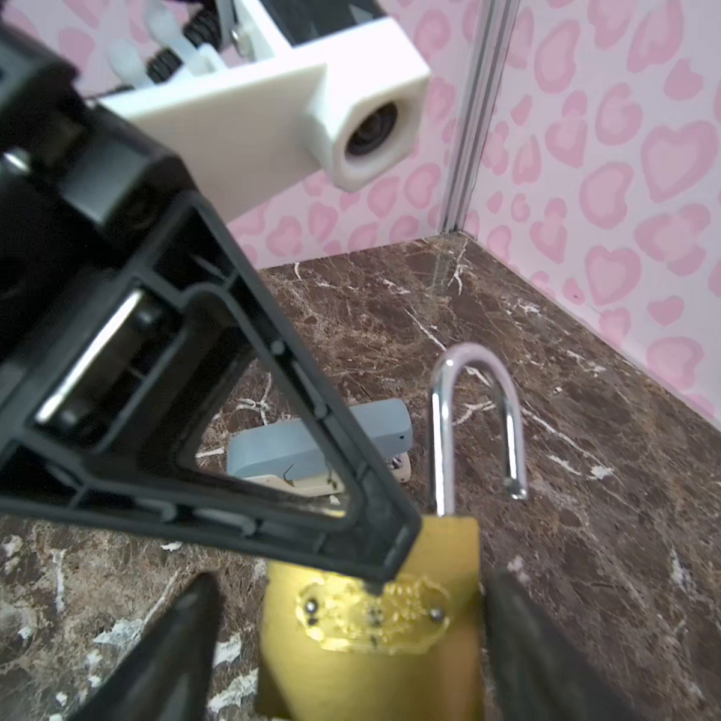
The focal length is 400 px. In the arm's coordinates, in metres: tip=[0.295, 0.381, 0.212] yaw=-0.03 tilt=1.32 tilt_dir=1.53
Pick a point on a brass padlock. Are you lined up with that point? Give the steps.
Brass padlock: at (362, 654)
Spot straight below the gripper: (345, 593)
Gap right in the picture ≈ 0.003 m
Gap up in the picture ≈ -0.012 m
Picture right, in the arm's axes = (cos(yaw), sin(yaw)) = (cos(-0.03), sin(-0.03)) = (1.000, -0.030)
Picture up, in the arm's axes = (-sin(yaw), cos(yaw)) = (0.030, 1.000)
Move = gap right × picture right + gap up × picture up = 0.003 × (1.000, -0.030) + (-0.012) × (0.030, 1.000) = (0.003, -0.012) m
New position = tip + move = (0.295, 0.381) + (0.003, -0.012) = (0.298, 0.369) m
Length of the move = √(0.003² + (-0.012)²) = 0.012 m
Lined up (within 0.02 m)? 0.012 < 0.02, so yes
